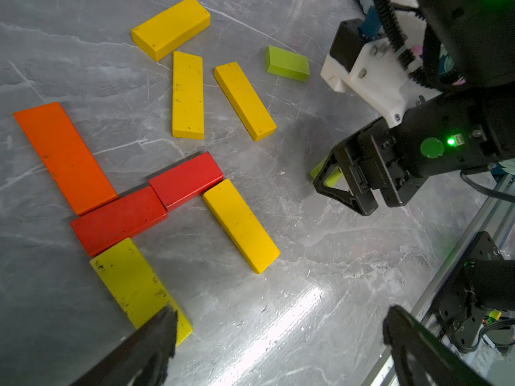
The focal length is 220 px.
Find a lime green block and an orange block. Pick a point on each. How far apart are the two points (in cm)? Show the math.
Lime green block: at (288, 63), depth ≈ 29.6 cm
Orange block: at (66, 157), depth ≈ 17.2 cm
Difference in the image plane ≈ 22.7 cm
Depth difference = 29.6 − 17.2 = 12.4 cm
Straight-line distance = √(difference in the image plane² + depth difference²) = √(22.7² + 12.4²) = 25.9 cm
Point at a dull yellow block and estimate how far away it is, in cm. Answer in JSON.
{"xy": [134, 287], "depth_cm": 16.7}
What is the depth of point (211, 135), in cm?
24.0
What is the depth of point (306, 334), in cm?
22.4
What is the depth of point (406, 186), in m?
0.183
